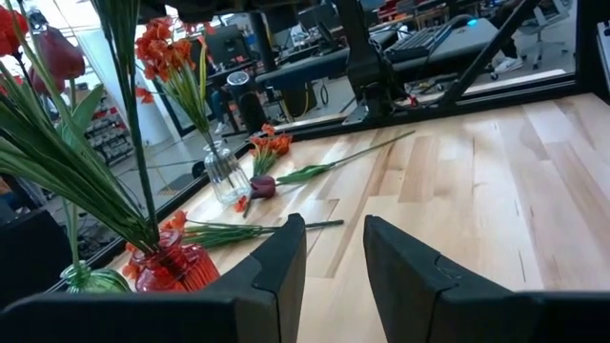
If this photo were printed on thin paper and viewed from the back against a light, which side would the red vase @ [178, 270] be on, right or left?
right
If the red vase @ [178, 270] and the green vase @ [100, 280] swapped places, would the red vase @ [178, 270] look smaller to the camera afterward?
yes
